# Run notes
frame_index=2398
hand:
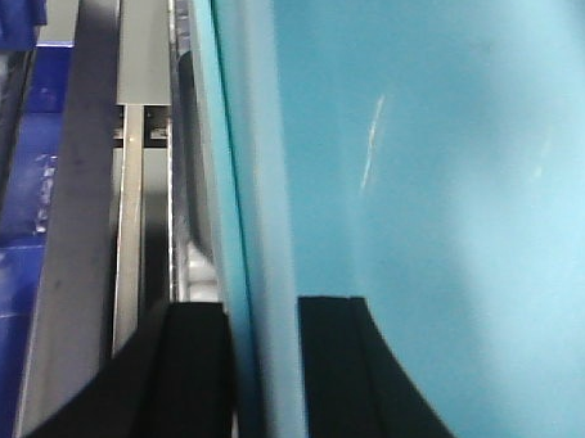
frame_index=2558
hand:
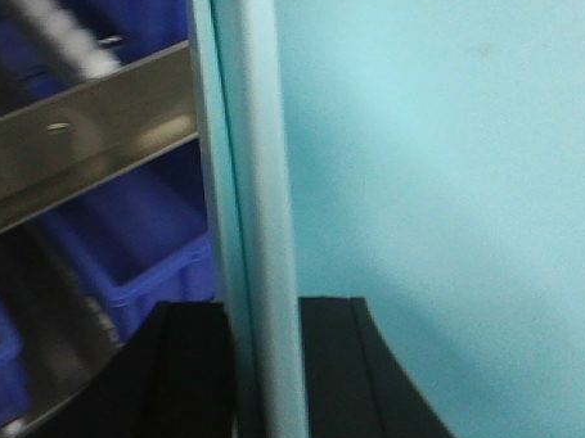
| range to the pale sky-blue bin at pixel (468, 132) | 6.2 inches |
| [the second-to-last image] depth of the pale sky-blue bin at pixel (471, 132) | 8.6 inches |
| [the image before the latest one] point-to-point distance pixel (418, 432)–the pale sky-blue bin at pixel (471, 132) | 6.1 inches |
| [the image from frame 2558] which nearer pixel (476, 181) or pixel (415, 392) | pixel (415, 392) |
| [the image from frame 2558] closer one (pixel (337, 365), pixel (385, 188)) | pixel (337, 365) |
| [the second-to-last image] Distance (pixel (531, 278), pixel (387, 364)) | 5.6 inches |
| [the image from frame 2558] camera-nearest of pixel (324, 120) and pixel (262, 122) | pixel (262, 122) |
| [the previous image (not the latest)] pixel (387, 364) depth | 3.8 inches |
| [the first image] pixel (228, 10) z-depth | 4.8 inches |
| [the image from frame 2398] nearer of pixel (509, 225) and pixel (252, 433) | pixel (252, 433) |
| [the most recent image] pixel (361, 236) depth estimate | 6.2 inches |
